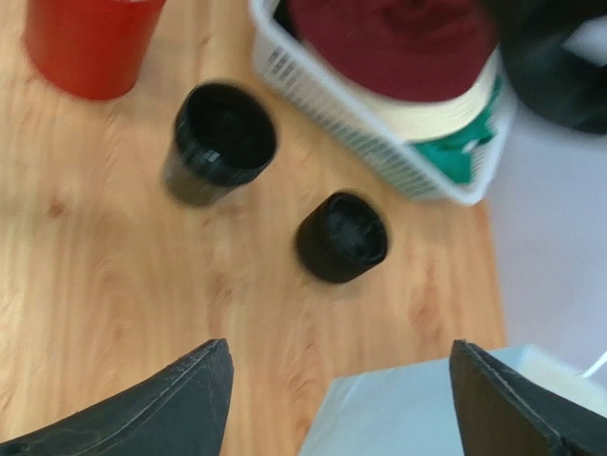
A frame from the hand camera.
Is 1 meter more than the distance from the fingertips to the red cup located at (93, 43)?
Yes
